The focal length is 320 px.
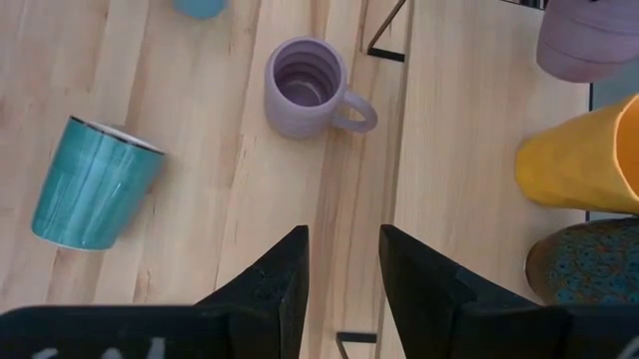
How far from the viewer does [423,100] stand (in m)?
0.30

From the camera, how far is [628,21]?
23.1 centimetres

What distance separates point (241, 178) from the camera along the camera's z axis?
0.41 m

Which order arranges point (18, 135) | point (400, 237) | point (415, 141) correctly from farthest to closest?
point (18, 135) → point (415, 141) → point (400, 237)

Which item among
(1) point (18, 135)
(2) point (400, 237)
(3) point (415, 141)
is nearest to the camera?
(2) point (400, 237)

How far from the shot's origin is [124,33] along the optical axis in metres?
0.41

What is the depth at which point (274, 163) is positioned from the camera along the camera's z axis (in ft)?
1.39

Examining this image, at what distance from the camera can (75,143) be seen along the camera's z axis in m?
0.30

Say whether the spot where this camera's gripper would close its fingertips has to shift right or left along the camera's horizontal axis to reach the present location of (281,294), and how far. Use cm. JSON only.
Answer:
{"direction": "left", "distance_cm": 1.7}

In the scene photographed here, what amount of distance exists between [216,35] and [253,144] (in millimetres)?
153

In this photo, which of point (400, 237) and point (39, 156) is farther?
point (39, 156)

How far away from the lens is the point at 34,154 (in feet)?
1.24

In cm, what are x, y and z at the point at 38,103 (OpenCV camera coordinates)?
(-33.0, -9.3, 38.3)

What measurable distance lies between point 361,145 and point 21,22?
44.5cm

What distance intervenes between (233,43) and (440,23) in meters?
0.26

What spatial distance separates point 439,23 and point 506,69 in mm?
82

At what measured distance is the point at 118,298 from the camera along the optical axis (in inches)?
14.96

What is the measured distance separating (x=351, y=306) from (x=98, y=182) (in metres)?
0.33

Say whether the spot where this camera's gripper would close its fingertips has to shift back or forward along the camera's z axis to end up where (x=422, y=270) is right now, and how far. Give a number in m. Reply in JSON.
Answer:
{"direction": "back", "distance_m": 0.036}

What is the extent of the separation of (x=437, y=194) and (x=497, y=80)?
13.4 cm

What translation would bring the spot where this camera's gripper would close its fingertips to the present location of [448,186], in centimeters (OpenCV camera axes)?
(11.4, -1.3, 19.3)

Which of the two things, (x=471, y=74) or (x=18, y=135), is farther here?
(x=18, y=135)

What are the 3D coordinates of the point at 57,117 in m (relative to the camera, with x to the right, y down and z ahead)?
(-0.309, -0.076, 0.385)

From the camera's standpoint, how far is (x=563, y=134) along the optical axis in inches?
10.35

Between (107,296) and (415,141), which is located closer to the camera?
(415,141)

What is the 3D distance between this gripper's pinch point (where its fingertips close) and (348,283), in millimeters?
339

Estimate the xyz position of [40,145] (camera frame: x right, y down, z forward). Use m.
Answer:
(-0.325, -0.042, 0.380)
